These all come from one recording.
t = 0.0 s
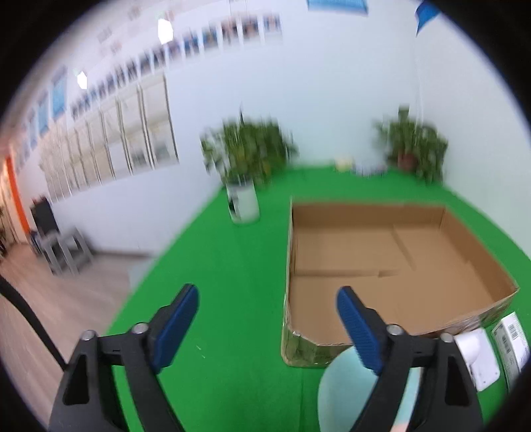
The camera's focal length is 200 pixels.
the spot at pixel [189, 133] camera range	1331 mm
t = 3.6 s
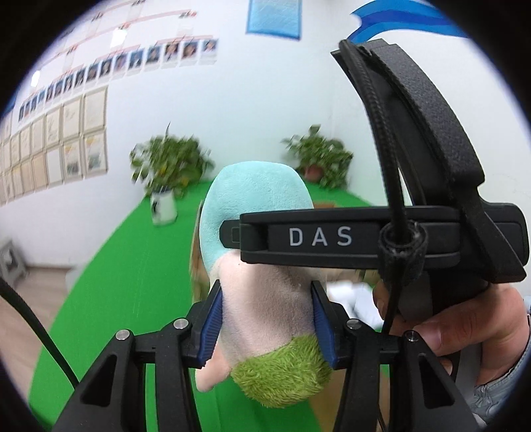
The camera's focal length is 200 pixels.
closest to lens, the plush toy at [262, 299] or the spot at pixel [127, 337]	the spot at pixel [127, 337]
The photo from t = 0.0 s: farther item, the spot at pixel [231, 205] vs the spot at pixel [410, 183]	the spot at pixel [410, 183]
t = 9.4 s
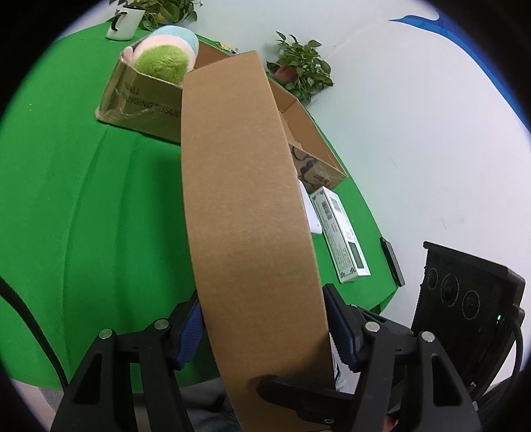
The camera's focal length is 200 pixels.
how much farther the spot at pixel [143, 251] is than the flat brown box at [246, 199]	39 mm
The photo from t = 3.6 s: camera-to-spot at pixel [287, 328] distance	101 mm
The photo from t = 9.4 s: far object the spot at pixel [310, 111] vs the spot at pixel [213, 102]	the spot at pixel [310, 111]
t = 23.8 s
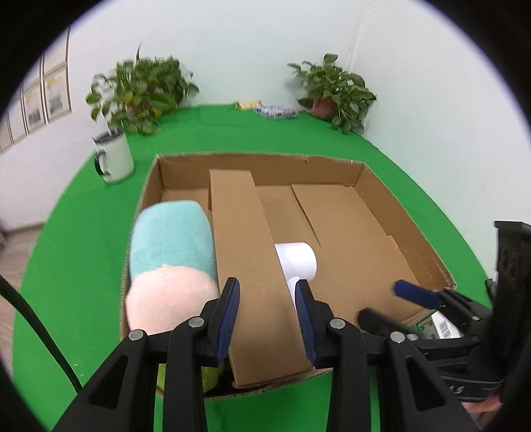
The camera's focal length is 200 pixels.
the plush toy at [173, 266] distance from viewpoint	152 mm
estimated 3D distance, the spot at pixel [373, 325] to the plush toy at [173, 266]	163 mm
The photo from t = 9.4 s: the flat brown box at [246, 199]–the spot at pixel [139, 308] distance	105 mm
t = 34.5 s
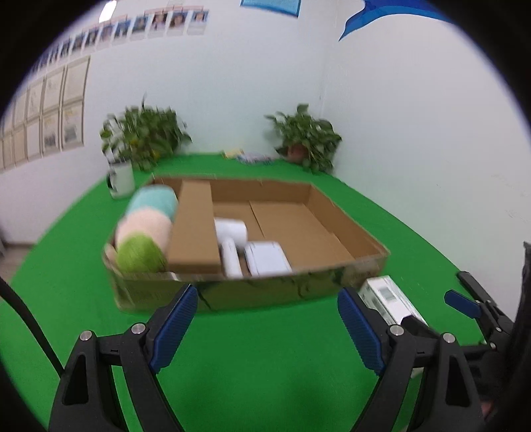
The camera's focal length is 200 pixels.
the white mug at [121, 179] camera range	498 mm
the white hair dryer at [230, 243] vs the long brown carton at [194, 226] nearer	the long brown carton
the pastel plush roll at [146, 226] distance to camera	224 mm
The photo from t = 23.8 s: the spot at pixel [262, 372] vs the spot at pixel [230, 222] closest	the spot at pixel [262, 372]
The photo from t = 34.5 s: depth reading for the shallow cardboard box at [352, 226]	435 mm
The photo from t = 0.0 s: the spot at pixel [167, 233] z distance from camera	1816 mm
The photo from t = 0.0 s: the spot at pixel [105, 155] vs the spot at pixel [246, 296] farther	the spot at pixel [105, 155]
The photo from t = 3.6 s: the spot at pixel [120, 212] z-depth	1309 mm
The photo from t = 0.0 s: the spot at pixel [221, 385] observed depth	206 mm
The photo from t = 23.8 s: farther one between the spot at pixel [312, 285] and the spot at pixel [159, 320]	the spot at pixel [312, 285]
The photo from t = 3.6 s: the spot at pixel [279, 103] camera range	1261 mm
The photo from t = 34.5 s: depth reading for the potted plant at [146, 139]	846 mm
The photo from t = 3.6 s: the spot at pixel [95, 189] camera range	1187 mm
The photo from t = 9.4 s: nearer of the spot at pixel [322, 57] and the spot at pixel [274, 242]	the spot at pixel [274, 242]
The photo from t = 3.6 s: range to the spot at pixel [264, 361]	92 mm
